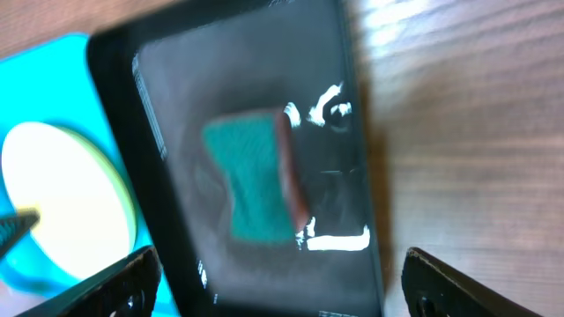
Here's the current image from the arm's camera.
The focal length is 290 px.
The green sponge's position minus the fingertip position, in camera axes x right, y up, z backward, units of centimeters: what is it? Answer: (-2.9, 5.1, -12.0)
